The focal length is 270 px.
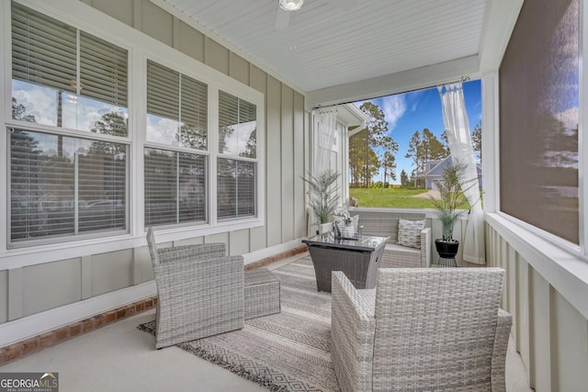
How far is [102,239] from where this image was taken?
244 cm

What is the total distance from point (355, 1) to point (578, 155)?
2.09m

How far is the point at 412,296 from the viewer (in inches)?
47.9

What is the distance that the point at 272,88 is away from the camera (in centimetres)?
464

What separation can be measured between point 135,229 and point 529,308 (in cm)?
326

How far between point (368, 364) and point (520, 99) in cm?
255

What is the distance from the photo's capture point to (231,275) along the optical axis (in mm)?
2279

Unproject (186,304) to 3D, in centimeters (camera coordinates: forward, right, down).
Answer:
(209, -84, 85)

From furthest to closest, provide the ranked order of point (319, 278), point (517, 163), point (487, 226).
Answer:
point (487, 226) → point (319, 278) → point (517, 163)

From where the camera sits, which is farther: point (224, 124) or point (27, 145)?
point (224, 124)

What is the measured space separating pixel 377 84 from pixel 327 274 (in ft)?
11.4

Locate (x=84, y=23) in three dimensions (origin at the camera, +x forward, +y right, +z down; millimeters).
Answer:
(2326, -1821, -1498)

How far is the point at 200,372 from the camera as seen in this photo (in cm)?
179

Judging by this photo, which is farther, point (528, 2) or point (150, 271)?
point (150, 271)

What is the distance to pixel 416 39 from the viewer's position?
11.8 ft

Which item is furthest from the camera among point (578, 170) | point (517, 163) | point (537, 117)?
point (517, 163)

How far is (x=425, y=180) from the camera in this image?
4.91m

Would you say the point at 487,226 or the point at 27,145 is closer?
the point at 27,145

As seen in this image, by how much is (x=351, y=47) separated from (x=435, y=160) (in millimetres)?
2486

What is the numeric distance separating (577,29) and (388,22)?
2463 millimetres

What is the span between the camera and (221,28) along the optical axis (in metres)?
3.41

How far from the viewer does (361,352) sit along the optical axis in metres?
1.27

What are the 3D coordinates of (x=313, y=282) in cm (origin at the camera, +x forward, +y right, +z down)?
(352, 26, 113)
